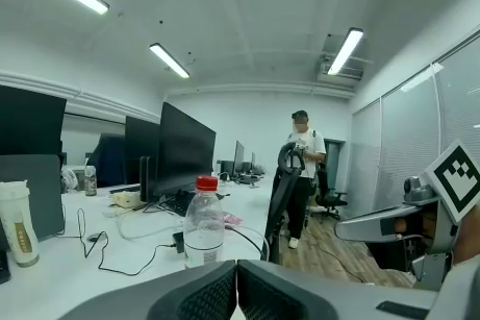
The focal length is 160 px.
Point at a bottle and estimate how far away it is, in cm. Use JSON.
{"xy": [204, 223], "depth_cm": 22.2}
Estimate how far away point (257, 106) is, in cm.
353.5
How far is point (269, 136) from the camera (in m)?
3.541
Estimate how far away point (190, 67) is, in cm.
321.4
